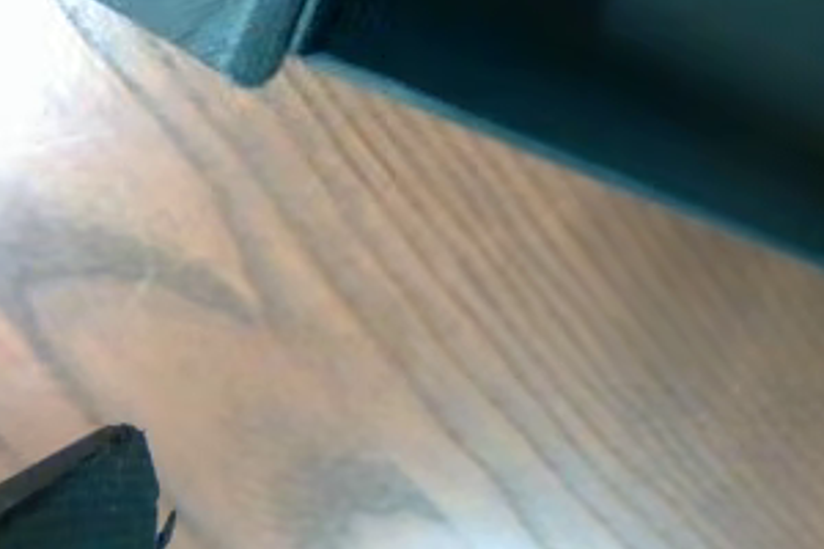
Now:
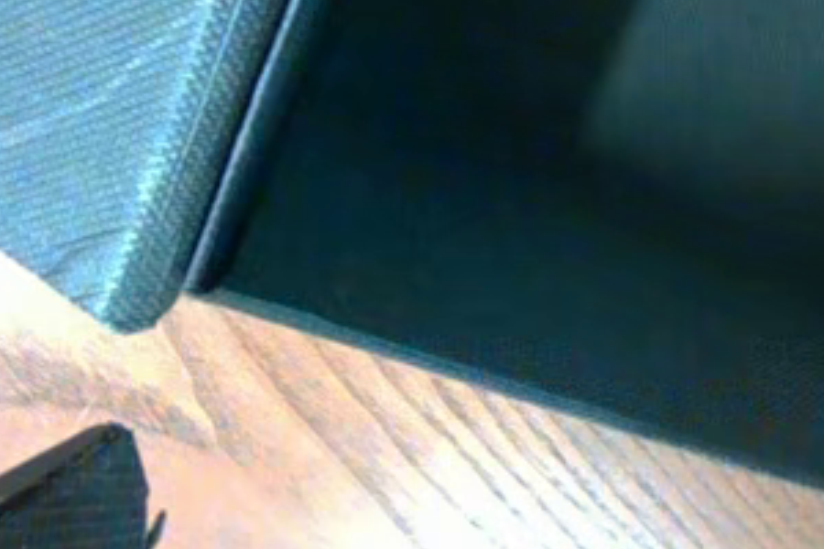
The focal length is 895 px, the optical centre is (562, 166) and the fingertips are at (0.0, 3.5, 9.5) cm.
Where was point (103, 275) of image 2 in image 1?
[227, 32]
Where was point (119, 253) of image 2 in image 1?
[242, 12]
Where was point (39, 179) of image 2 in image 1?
out of view
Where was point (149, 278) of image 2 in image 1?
[264, 35]
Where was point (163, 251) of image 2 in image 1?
[276, 11]
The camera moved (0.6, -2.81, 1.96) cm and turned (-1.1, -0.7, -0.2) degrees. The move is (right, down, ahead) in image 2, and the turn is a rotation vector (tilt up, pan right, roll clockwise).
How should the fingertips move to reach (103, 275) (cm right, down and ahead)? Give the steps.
In image 1: (227, 32)
Lens distortion: small
Without the rotation = (227, 32) rotated by (1.1, 0.7, 0.2) degrees = (239, 14)
Shift in y = 14 - 275 = -261 px
Pixels from centre = 14 - 166 = -152 px
Depth = (focal length * move down - pixels from centre * move ahead) / shift = (895 * (-2.81) - (-152) * 1.96) / (-261) = (-2514.95 - (-297.92)) / (-261) = -2217.03 / (-261) = 8.5 cm
Right of the camera = (x - centre x) * depth / focal length = (103 - 562) * 8.5 / 895 = -4.4 cm
Down from the camera = (y - centre y) * depth / focal length = (275 - 166) * 8.5 / 895 = 1.0 cm
Offset = (right, down, depth) - fingertips = (-4.4, 1.0, 8.5) - (0.0, 3.5, 9.5) = (-4.4, -2.5, -1.0) cm
Would the fingertips close on that exact spot? no
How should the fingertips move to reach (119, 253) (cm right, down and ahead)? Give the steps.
In image 1: (242, 12)
Lens distortion: small
Without the rotation = (242, 12) rotated by (1.1, 0.7, 0.2) degrees = (254, -6)
Shift in y = -6 - 253 = -259 px
Pixels from centre = -6 - 166 = -172 px
Depth = (focal length * move down - pixels from centre * move ahead) / shift = (895 * (-2.81) - (-172) * 1.96) / (-259) = (-2514.95 - (-337.12)) / (-259) = -2177.83 / (-259) = 8.4 cm
Right of the camera = (x - centre x) * depth / focal length = (119 - 562) * 8.4 / 895 = -4.2 cm
Down from the camera = (y - centre y) * depth / focal length = (253 - 166) * 8.4 / 895 = 0.8 cm
Offset = (right, down, depth) - fingertips = (-4.2, 0.8, 8.4) - (0.0, 3.5, 9.5) = (-4.2, -2.7, -1.1) cm
Would the fingertips close on that exact spot? no
